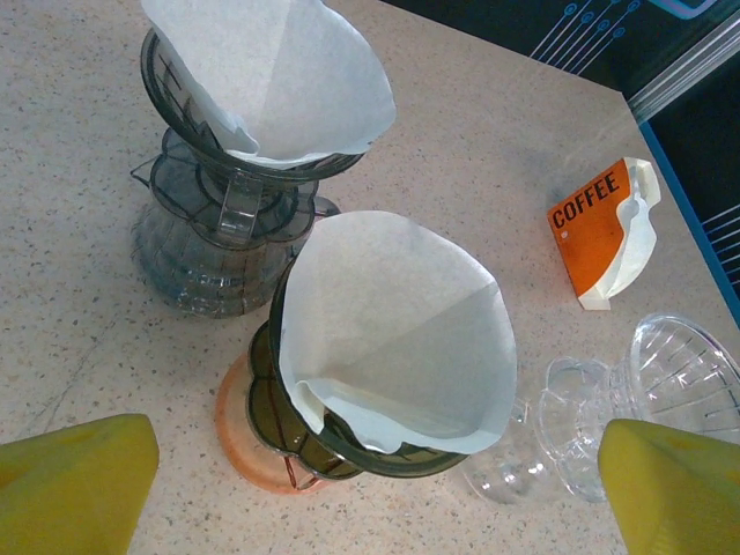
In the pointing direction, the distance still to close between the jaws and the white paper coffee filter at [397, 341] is 12 cm.
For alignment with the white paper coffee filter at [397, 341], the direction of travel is right.
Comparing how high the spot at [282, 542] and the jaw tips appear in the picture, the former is lower.
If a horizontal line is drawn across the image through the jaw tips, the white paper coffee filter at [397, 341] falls above it.
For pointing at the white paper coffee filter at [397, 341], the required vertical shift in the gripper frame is down.
